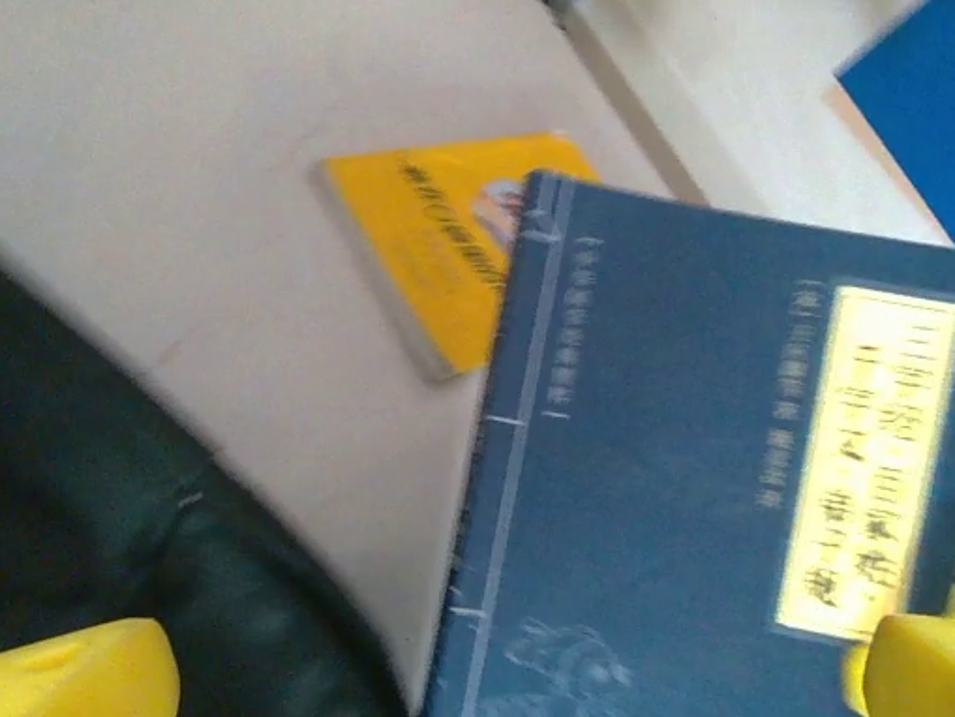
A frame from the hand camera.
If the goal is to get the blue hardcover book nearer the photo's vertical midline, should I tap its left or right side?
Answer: right
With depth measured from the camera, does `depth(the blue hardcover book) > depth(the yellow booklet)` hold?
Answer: no
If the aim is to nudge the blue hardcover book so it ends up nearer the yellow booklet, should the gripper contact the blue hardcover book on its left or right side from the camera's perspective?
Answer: right
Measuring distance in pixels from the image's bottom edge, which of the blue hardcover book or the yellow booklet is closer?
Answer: the blue hardcover book
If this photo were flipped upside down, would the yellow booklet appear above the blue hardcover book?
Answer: no
